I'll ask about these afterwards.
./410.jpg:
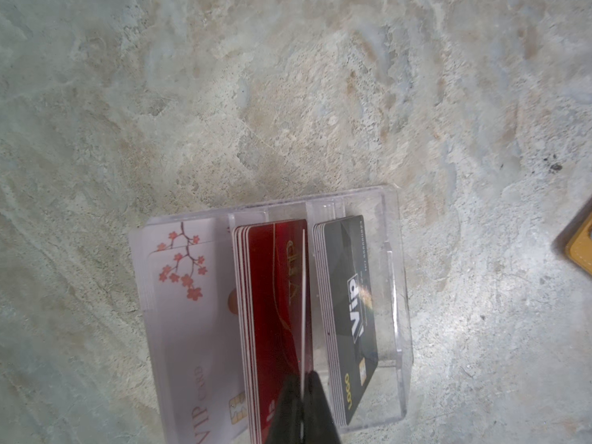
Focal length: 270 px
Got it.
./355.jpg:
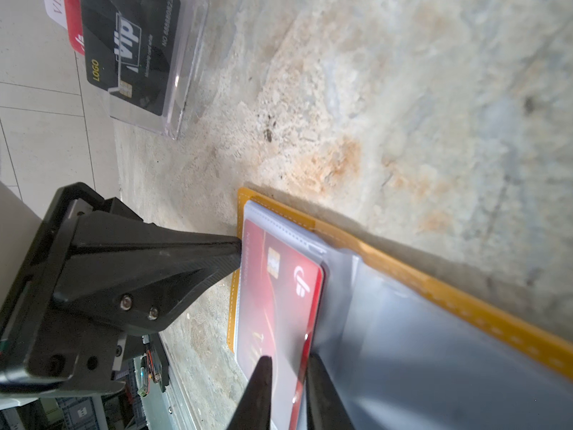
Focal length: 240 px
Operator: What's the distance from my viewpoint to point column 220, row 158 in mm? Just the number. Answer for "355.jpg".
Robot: 157
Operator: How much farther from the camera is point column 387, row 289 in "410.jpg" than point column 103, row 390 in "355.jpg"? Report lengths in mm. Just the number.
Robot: 42
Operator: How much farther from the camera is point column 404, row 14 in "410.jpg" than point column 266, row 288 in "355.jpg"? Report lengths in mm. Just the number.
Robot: 52
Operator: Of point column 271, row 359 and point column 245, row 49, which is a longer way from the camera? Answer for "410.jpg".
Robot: point column 245, row 49
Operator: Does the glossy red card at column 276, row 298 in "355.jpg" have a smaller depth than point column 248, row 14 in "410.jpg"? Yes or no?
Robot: yes
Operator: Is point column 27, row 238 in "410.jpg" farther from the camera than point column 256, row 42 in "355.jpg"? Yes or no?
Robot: yes
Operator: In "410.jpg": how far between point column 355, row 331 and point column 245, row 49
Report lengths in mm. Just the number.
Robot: 165
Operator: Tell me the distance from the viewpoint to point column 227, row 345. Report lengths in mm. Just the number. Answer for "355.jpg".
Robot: 173
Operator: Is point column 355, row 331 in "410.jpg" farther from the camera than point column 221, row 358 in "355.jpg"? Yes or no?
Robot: no
